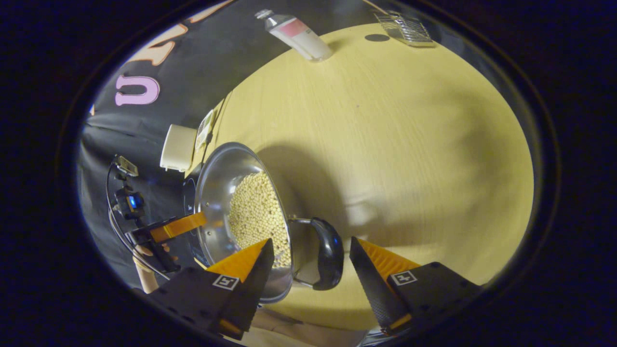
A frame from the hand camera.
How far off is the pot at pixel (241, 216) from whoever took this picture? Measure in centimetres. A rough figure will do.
28
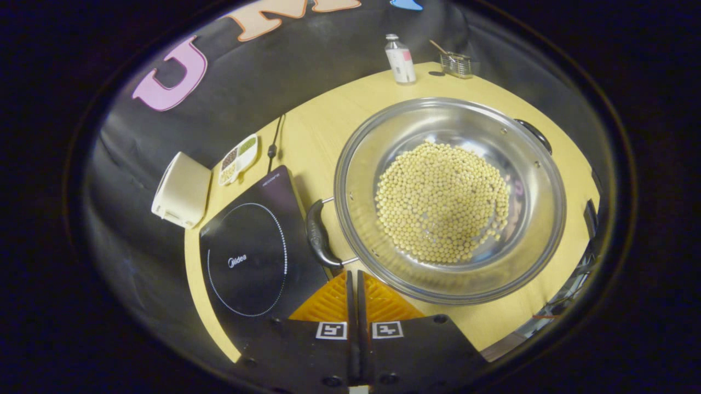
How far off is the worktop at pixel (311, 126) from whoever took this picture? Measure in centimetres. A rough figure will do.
38
